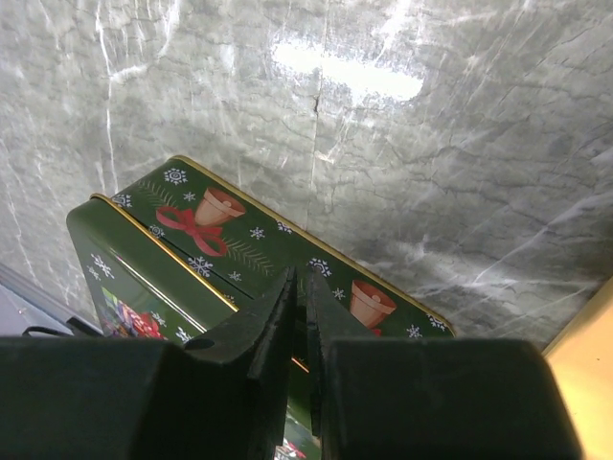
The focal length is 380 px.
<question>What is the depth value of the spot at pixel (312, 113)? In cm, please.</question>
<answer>14</answer>
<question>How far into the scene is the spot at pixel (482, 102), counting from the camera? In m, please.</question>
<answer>0.11</answer>
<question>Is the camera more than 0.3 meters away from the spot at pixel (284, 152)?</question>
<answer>No.</answer>
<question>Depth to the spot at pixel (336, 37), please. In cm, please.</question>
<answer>12</answer>
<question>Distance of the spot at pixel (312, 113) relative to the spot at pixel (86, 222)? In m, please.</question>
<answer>0.10</answer>
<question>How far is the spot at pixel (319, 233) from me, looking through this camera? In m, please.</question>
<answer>0.18</answer>
